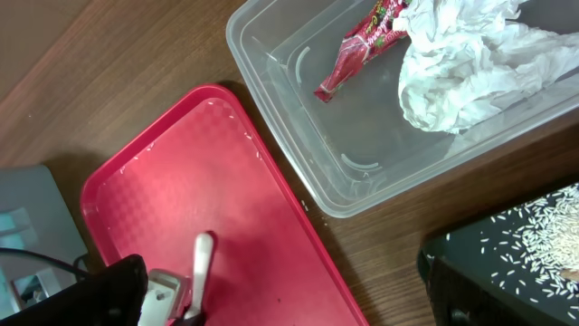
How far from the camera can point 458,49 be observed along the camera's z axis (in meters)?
0.25

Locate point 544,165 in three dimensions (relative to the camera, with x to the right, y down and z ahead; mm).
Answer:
(232, 3, 262)

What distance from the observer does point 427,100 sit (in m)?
0.26

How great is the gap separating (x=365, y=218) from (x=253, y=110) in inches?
6.90

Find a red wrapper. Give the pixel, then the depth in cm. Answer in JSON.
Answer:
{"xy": [366, 41], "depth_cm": 28.1}

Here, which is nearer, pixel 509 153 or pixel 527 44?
pixel 527 44

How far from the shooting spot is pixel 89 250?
0.45 metres

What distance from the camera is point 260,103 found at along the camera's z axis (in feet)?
0.77

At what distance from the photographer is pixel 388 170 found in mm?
299

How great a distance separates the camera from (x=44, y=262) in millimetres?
397

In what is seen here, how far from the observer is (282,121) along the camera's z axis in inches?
9.41

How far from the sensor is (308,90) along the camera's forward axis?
31.9 centimetres

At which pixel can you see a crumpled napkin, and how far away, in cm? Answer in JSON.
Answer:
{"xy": [461, 59], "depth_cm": 25.5}

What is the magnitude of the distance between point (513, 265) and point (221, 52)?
1.246 feet

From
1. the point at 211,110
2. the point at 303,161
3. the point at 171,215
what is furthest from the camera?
the point at 171,215

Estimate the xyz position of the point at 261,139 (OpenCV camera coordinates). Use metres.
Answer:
(-0.029, -0.025, 0.338)

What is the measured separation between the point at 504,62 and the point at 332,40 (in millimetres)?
156

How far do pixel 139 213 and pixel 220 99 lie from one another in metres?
0.20

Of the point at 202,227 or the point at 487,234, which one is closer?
the point at 487,234
